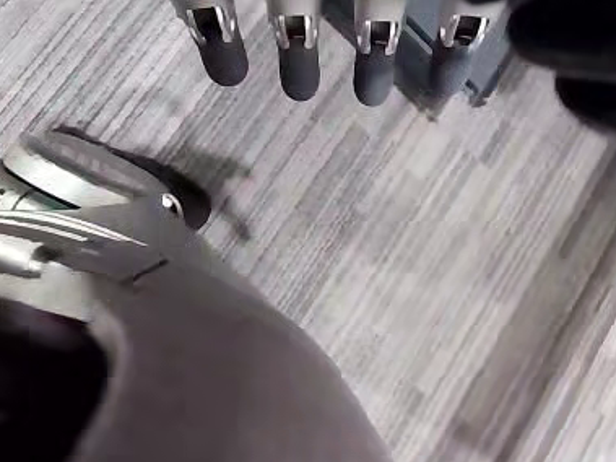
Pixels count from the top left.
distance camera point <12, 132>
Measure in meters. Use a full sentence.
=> Point <12, 132> has a depth from the camera of 0.511 meters.
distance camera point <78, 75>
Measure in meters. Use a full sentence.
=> Point <78, 75> has a depth from the camera of 0.519 meters.
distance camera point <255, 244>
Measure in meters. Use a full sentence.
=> Point <255, 244> has a depth from the camera of 0.592 meters.
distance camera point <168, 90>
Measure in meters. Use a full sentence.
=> Point <168, 90> has a depth from the camera of 0.543 meters.
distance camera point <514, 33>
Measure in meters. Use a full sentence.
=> Point <514, 33> has a depth from the camera of 0.077 meters.
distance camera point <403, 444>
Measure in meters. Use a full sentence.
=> Point <403, 444> has a depth from the camera of 0.682 meters.
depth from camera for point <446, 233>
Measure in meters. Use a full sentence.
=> Measured from the camera, point <446, 233> is 0.658 meters away.
